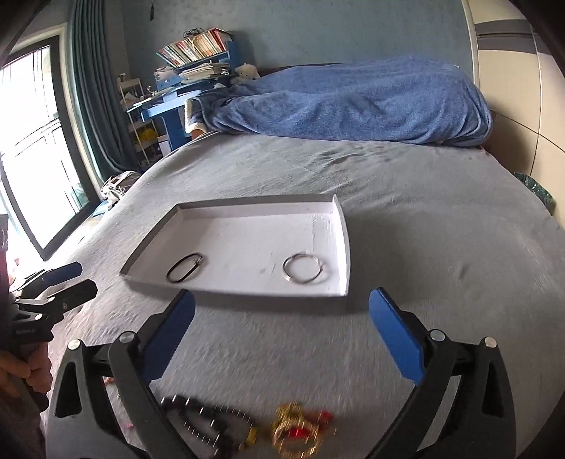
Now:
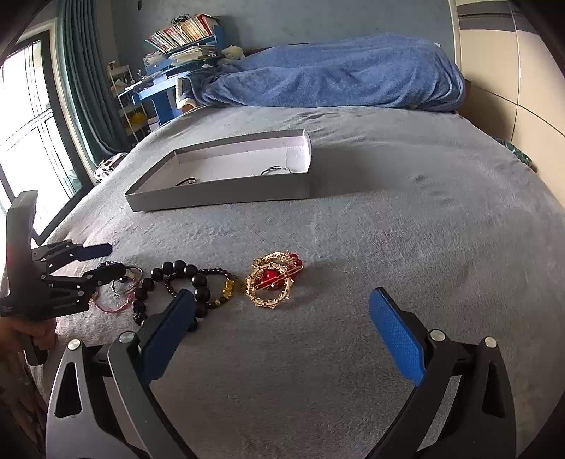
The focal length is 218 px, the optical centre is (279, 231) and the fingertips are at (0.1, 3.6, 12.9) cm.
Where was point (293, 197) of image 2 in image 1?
[325, 313]
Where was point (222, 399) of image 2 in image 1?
out of view
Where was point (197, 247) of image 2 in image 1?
[211, 374]
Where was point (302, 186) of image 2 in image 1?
[337, 302]
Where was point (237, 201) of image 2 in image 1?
[256, 309]
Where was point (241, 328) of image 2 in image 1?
out of view
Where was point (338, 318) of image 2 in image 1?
out of view
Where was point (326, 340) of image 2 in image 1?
out of view
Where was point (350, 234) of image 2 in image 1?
[387, 373]
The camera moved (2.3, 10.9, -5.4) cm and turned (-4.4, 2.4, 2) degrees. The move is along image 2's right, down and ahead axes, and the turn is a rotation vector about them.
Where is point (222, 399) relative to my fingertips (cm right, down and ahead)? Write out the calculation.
In image 1: out of view, so can't triangulate
Depth ≈ 11.2 cm
Right of the camera ≈ -3.9 cm
Down from the camera ≈ 11.4 cm
From the fingertips = (right, down, depth) - fingertips = (-3.9, 11.4, 11.2) - (0.1, 3.6, 12.9) = (-4.0, 7.8, -1.7) cm
Between the fingers? no
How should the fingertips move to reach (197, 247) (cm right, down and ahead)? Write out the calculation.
In image 1: (211, 374)
Lens distortion: too large to triangulate
Depth ≈ 23.1 cm
Right of the camera ≈ -9.1 cm
Down from the camera ≈ 1.8 cm
From the fingertips = (right, down, depth) - fingertips = (-9.1, 1.8, 23.1) - (0.1, 3.6, 12.9) = (-9.2, -1.8, 10.2) cm
Between the fingers? no
